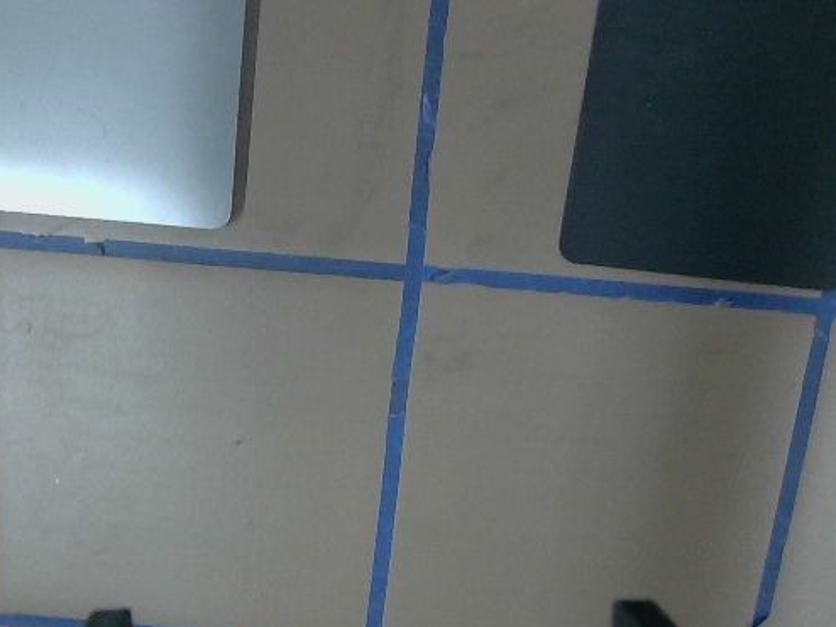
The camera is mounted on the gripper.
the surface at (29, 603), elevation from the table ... 0.0cm
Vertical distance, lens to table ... 44.8cm
